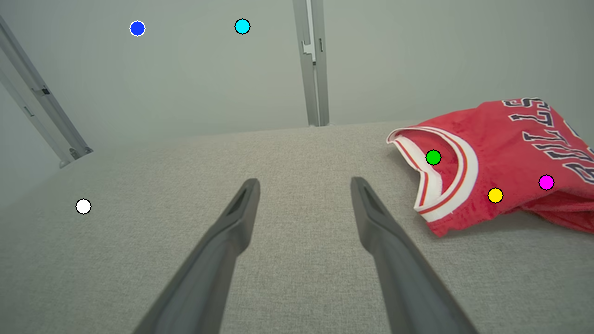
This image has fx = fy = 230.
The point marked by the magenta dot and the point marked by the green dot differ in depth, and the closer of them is the point marked by the magenta dot.
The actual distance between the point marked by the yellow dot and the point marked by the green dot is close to 8.5 cm.
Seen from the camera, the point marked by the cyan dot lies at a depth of 64.9 cm.
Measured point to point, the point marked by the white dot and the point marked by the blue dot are 59.7 cm apart.
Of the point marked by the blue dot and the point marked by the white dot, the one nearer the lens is the point marked by the white dot.
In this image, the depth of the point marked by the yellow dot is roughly 21.1 cm.
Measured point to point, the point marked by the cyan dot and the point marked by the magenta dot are 71.9 cm apart.
